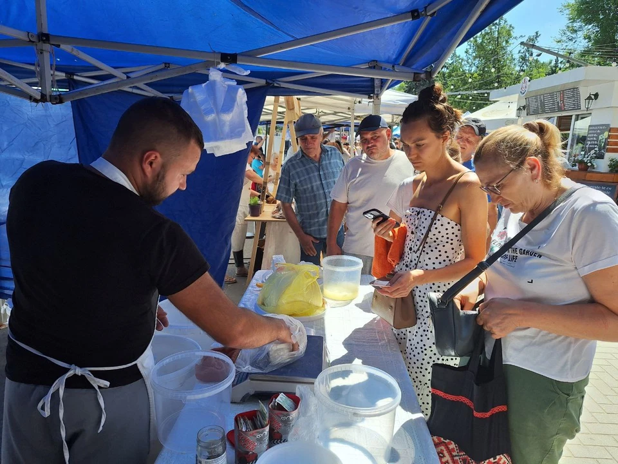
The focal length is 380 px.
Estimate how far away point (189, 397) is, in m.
1.096
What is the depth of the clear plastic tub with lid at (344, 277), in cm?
208.4
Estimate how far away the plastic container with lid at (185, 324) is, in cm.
166.9
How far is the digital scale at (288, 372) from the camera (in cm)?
117.8
